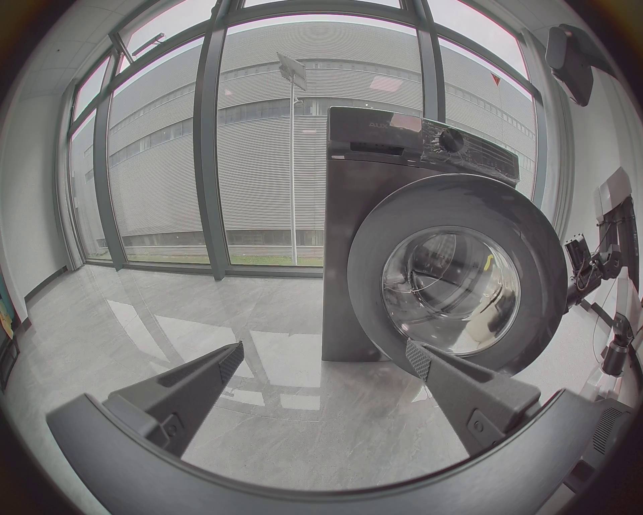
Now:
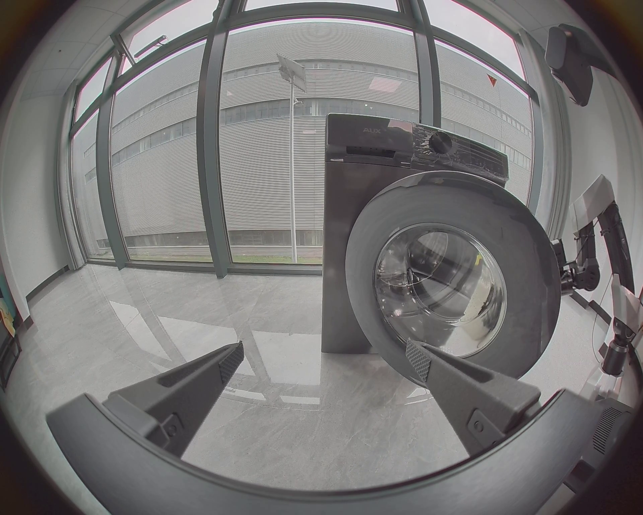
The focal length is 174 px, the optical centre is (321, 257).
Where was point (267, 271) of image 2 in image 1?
[266, 273]
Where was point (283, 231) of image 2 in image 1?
[283, 231]
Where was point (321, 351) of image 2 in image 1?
[321, 360]
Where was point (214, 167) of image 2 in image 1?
[212, 167]
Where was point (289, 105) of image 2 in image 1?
[289, 105]
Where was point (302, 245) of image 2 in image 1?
[302, 245]
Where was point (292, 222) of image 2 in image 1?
[292, 222]
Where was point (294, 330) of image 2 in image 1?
[294, 335]
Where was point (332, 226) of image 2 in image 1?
[334, 226]
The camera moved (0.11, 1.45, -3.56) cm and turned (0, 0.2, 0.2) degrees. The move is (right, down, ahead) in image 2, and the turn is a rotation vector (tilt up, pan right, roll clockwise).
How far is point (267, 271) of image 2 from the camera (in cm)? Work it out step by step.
Same point in image 1: (266, 273)
Lens distortion: small
Without the rotation = (266, 273) rotated by (0, -0.2, -0.2) degrees = (265, 273)
Shift in x = 265 − 267 = -2 px, too small to triangulate
Estimated depth ≈ 129.6 cm
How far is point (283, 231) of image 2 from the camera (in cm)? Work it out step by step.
Same point in image 1: (283, 231)
Lens distortion: small
Without the rotation = (283, 231) rotated by (0, -0.2, -0.2) degrees = (282, 231)
Shift in x = 282 − 283 = -1 px, too small to triangulate
Estimated depth ≈ 124.3 cm
